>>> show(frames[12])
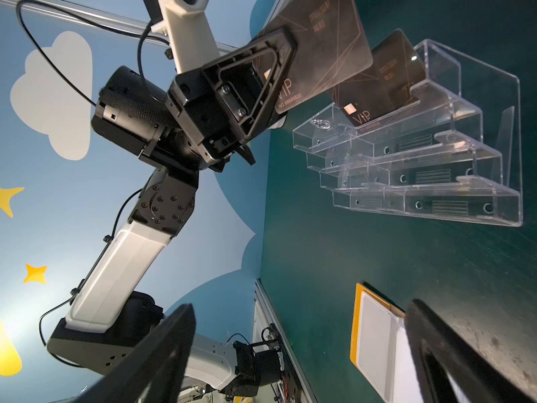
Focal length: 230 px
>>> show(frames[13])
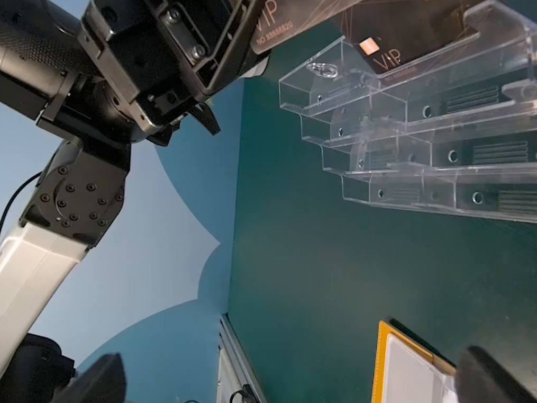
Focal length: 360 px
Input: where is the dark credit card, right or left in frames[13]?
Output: right
